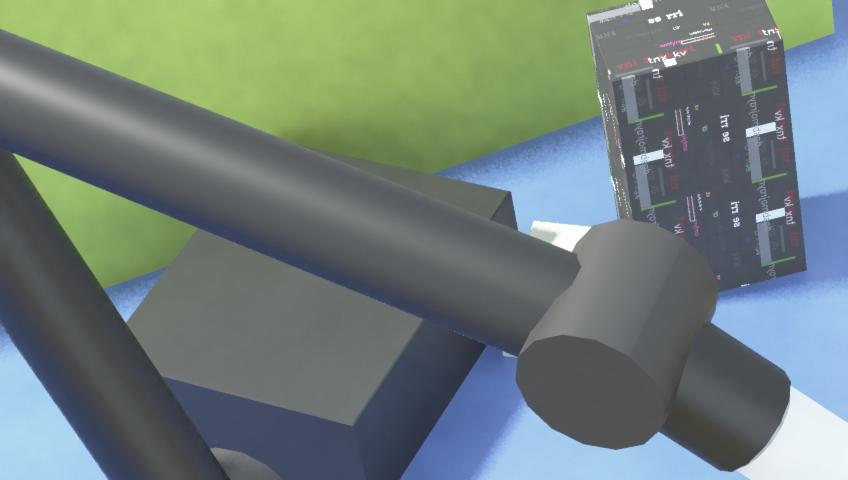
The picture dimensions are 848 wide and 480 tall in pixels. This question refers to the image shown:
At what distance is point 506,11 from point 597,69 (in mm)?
127

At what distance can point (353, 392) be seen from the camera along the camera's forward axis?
5.425ft

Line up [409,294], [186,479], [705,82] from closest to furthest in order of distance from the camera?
[409,294] → [186,479] → [705,82]

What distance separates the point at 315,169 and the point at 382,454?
0.389 meters

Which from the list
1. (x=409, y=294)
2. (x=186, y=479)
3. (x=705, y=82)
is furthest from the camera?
(x=705, y=82)

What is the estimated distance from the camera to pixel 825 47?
1909 mm

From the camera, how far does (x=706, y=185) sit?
171.5 cm

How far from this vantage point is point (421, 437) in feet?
5.621

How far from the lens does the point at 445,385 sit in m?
1.727

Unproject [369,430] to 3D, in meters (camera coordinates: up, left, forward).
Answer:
(-0.098, 0.028, 1.655)

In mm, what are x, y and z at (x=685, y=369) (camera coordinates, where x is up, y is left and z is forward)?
(-51, -103, 1269)

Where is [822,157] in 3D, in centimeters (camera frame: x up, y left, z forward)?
(4.7, -22.8, 183.7)

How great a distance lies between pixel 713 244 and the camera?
5.720 feet

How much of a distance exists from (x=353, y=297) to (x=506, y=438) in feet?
0.364

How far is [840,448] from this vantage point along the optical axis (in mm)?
1299

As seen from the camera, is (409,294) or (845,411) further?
(845,411)

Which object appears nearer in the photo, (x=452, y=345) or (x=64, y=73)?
(x=64, y=73)

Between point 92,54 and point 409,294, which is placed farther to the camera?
point 92,54

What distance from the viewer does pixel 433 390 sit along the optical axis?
67.50 inches

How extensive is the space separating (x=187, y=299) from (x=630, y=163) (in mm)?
249

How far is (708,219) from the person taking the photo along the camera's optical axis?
1.731 metres

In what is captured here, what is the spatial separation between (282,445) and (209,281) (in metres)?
0.110

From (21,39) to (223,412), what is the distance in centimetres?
36.6
